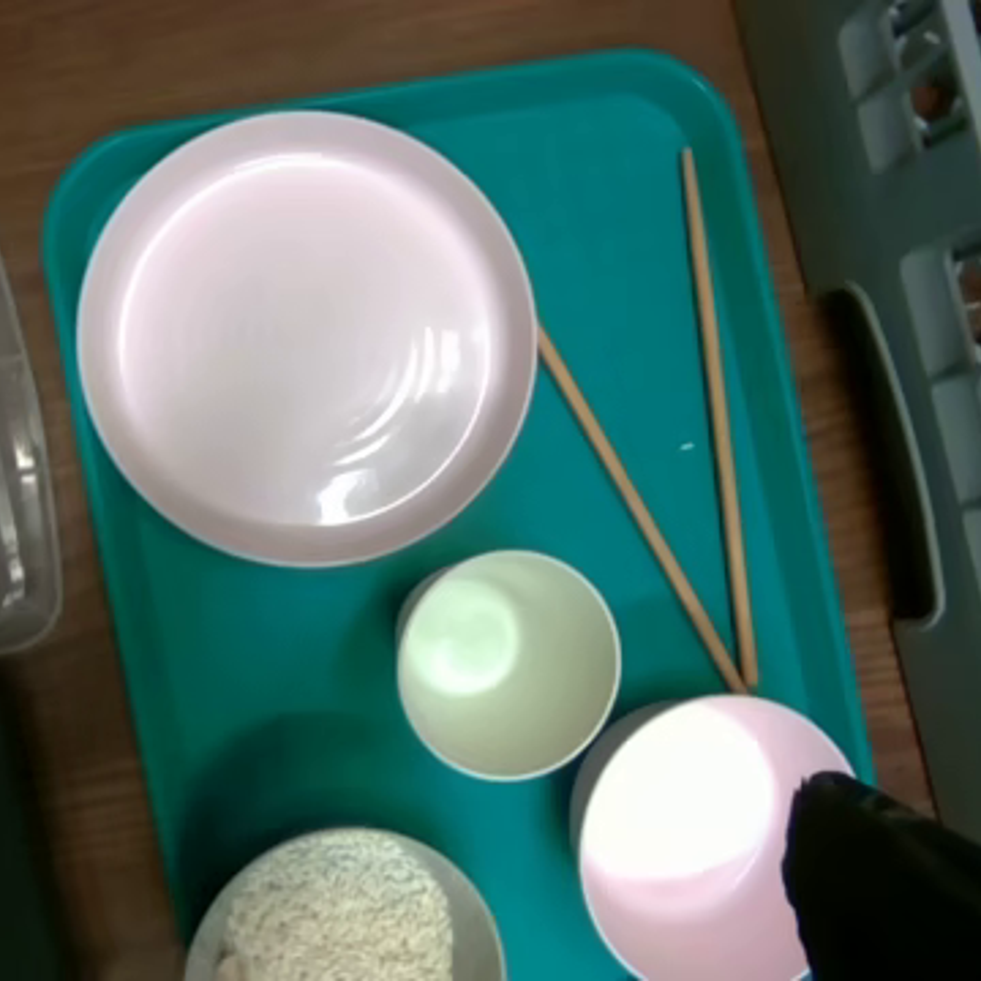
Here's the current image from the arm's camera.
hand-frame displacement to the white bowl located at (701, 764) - 5.7 in to the right, 7.9 in down, 8.7 in forward
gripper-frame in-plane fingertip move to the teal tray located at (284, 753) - 1.4 in to the left, 7.5 in down
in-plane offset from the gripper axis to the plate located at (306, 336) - 1.0 in to the left, 1.3 in down
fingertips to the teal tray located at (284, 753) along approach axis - 8.5 in
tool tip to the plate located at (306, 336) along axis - 11.5 in
